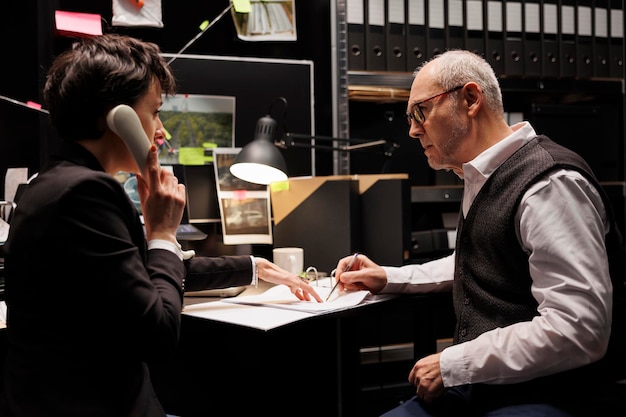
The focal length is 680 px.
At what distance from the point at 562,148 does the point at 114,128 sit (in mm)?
896

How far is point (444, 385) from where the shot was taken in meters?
1.31

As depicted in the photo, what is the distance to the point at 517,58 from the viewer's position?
2.54 metres

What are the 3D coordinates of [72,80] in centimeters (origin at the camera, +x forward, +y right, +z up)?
(104, -37, 20)

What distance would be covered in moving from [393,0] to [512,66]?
528mm

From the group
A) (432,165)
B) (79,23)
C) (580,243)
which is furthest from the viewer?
(79,23)

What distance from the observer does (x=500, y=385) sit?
133 cm

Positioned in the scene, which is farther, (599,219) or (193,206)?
(193,206)

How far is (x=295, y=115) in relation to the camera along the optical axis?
8.57 feet

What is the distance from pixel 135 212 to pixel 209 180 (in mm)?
1321

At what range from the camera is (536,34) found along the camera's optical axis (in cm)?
256

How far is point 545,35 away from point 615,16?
34 centimetres

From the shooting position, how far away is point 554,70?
260 cm

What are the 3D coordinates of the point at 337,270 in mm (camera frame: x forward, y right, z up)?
(1744, 63, -160)

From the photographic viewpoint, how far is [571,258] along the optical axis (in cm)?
122

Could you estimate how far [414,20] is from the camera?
7.97ft

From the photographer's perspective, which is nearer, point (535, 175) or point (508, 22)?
point (535, 175)

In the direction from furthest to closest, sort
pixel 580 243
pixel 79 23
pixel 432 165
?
pixel 79 23 → pixel 432 165 → pixel 580 243

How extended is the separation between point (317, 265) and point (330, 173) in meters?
0.65

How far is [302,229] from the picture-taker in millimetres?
2182

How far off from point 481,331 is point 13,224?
0.91 m

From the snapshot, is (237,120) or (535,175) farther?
(237,120)

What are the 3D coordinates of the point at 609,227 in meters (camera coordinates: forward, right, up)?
(1.33, 0.59, -0.04)
